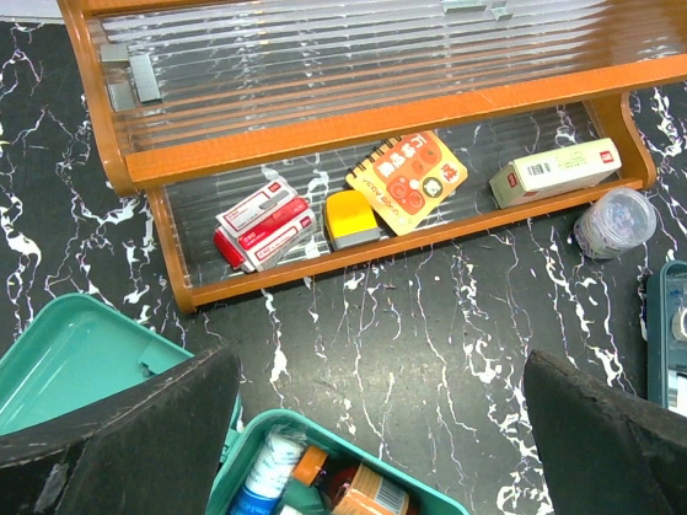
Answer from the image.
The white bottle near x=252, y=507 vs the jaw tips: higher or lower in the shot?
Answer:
In the shot, the white bottle near x=252, y=507 appears lower than the jaw tips.
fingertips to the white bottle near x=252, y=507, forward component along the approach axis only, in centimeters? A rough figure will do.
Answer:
3 cm.
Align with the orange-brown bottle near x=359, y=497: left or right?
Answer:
From what I can see, left.
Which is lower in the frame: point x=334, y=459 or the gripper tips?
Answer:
Point x=334, y=459 is lower in the frame.
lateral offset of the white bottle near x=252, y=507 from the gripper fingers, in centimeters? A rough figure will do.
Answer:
For the white bottle near x=252, y=507: 10 cm to the left.
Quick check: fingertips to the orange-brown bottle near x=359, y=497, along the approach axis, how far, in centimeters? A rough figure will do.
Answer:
Still 3 cm.
